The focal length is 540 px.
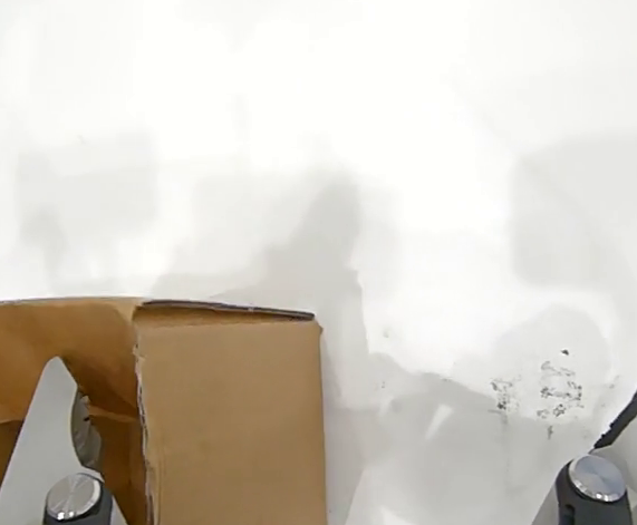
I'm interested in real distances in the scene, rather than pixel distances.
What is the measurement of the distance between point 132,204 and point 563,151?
14.3 cm

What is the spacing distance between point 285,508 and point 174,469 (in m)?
0.047

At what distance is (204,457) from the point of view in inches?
4.38

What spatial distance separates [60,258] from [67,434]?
132 mm

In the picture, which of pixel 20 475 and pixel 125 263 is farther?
pixel 125 263

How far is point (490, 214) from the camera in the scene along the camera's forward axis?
0.147m

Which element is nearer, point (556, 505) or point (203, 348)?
point (556, 505)

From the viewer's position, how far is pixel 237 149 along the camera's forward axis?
181 millimetres

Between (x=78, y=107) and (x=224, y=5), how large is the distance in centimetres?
6.8

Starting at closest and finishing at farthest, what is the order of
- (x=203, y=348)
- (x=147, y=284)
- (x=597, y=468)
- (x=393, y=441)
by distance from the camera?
(x=597, y=468), (x=203, y=348), (x=393, y=441), (x=147, y=284)

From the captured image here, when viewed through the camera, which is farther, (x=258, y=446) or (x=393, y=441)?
(x=393, y=441)

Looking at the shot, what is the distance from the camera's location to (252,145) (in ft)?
0.586

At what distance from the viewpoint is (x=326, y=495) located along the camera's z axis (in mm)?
166

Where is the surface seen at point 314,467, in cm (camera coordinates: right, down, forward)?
(-0.5, 6.2, 15.6)

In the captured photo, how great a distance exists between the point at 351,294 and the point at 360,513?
0.069 meters

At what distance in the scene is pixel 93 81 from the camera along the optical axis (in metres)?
0.205

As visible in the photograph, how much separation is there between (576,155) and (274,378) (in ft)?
0.321

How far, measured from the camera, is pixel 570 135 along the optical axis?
0.139 metres

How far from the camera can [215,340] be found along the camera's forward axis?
0.391ft

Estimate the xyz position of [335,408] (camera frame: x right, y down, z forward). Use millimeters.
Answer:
(2, 46, 165)

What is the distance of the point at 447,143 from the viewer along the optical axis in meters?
0.152

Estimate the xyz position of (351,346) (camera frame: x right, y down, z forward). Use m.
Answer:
(0.007, 0.026, 0.163)

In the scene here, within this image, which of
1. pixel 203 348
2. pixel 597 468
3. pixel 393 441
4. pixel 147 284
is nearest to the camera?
pixel 597 468
